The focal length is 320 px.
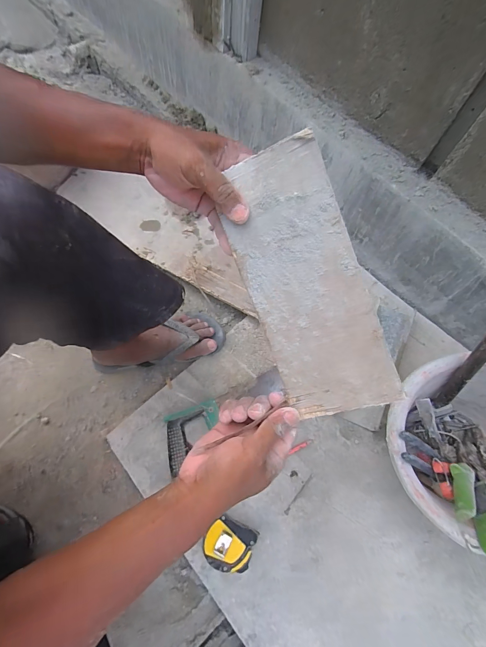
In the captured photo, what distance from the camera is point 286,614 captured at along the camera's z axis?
47.7cm

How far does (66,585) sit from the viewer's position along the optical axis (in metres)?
0.247

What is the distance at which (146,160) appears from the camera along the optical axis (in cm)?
29.5

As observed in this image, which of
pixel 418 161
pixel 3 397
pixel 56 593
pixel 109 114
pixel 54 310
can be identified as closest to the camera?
pixel 56 593

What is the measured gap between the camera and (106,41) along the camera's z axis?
907 millimetres

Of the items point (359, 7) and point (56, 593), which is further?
point (359, 7)

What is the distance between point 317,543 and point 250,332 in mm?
376

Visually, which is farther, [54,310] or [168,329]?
[168,329]

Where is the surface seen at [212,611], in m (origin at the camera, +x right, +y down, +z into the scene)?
(-0.047, 0.442, 0.499)

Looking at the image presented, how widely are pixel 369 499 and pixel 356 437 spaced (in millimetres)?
98

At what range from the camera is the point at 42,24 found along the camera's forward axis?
103.3cm

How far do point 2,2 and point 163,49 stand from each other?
795 mm

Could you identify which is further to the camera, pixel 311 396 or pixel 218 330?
pixel 218 330

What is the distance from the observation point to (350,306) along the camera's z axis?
27.5 centimetres

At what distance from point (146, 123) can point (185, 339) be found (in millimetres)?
401

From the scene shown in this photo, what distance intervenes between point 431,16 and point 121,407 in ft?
2.475

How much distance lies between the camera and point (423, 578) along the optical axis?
0.493 meters

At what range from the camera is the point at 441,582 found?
491 mm

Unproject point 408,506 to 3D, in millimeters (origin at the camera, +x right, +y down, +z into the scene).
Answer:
(269, 298, 530)

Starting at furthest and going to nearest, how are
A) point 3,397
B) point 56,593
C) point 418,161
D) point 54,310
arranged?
point 3,397, point 418,161, point 54,310, point 56,593

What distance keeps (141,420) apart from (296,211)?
0.475m

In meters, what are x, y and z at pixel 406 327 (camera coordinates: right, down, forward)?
(0.320, 0.008, 0.636)

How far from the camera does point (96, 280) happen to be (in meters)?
0.347
